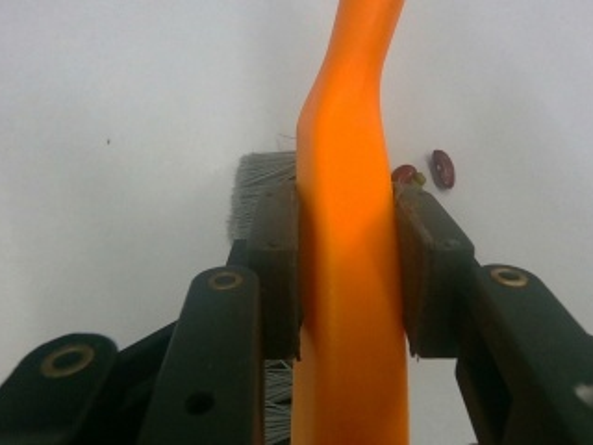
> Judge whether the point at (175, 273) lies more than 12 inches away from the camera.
no
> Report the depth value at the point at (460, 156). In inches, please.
Close to 6.7 inches.
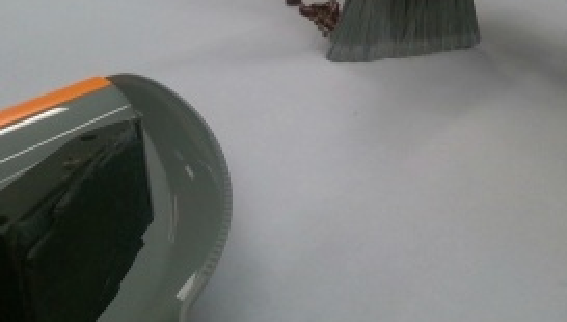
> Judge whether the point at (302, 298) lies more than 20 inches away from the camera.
no
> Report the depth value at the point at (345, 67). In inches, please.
Close to 12.2 inches.
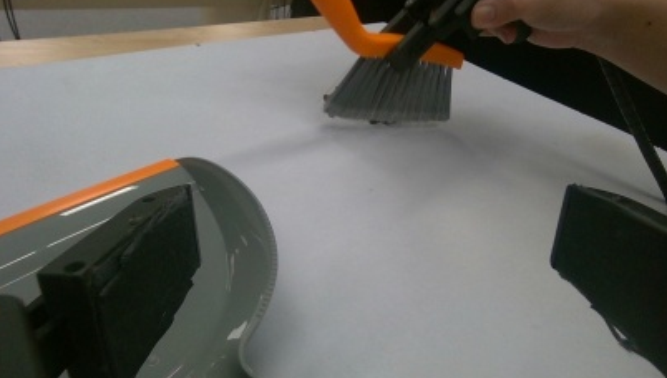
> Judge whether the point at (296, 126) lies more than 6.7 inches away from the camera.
yes
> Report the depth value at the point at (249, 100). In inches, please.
Close to 13.7 inches.
